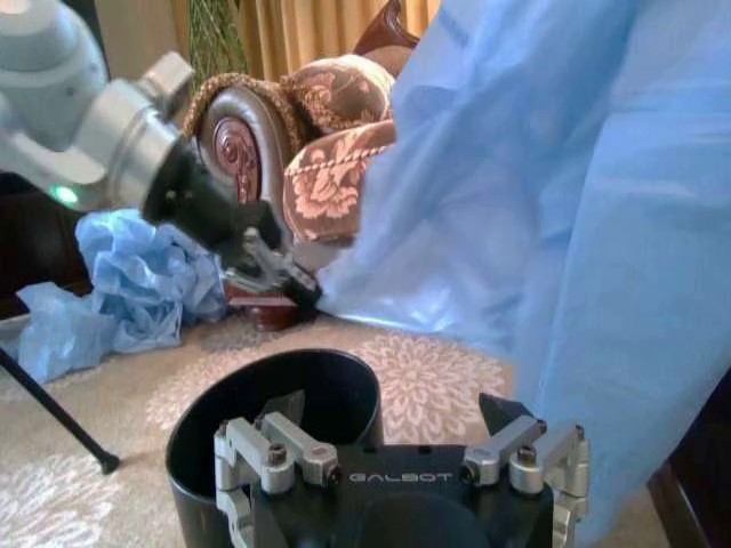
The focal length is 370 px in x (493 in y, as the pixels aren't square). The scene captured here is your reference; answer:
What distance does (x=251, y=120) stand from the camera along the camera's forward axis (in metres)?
1.09

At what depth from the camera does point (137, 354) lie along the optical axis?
1.23 m

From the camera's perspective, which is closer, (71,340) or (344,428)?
(344,428)

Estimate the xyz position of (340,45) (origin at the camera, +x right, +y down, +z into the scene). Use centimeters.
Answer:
(-20.1, -125.1, 262.0)

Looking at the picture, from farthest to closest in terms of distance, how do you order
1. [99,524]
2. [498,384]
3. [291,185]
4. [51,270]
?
[51,270] → [291,185] → [498,384] → [99,524]

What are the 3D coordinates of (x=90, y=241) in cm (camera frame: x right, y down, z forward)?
(-97.3, -10.1, 128.3)

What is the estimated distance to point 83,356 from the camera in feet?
3.85

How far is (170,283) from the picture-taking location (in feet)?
4.23

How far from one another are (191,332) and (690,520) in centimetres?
135.9

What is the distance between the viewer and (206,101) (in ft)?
3.63

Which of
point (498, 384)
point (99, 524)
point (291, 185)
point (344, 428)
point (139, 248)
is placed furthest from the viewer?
point (139, 248)

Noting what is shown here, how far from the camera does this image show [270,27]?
2.71 m

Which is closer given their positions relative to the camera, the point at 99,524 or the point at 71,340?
the point at 99,524

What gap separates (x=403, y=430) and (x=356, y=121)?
68.8 centimetres

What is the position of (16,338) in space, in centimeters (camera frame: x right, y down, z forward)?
(-121.3, 15.1, 126.4)

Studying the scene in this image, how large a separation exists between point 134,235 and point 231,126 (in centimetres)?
48.3

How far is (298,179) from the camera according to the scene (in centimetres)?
101.8

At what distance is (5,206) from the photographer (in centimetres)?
171.2

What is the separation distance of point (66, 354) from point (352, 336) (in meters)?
0.90

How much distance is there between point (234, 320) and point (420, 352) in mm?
738

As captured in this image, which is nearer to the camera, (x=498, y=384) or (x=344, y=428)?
(x=344, y=428)

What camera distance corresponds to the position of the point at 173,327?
1269 millimetres

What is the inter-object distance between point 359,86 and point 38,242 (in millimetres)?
1754
